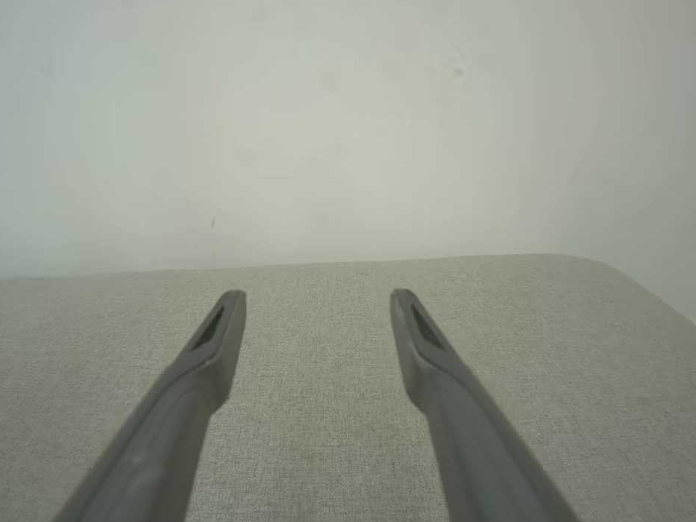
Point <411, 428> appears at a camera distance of 22.9 centimetres.
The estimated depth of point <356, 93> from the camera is 49.1 centimetres.
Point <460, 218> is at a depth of 58.5 centimetres.
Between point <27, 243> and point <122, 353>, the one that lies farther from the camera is point <27, 243>.
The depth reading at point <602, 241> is 61.5 centimetres.
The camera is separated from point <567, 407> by 24.5 centimetres.
